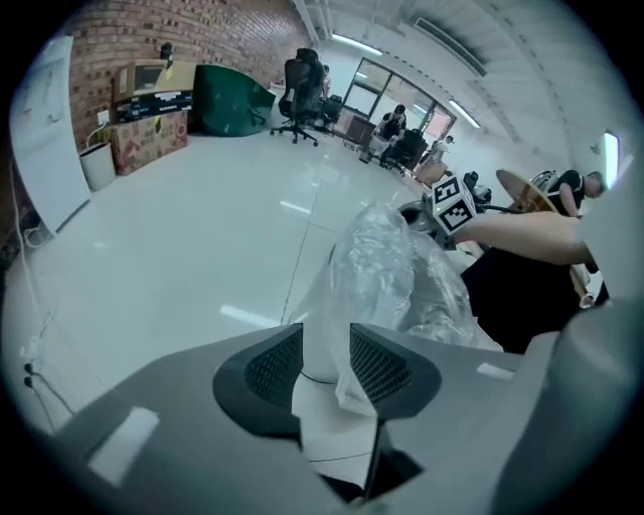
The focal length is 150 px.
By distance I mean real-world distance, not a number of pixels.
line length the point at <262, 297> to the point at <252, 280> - 0.06 metres
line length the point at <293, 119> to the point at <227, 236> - 1.92 metres
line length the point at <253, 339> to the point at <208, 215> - 0.65 metres
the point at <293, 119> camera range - 1.52 metres
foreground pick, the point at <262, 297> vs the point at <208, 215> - the point at <262, 297>
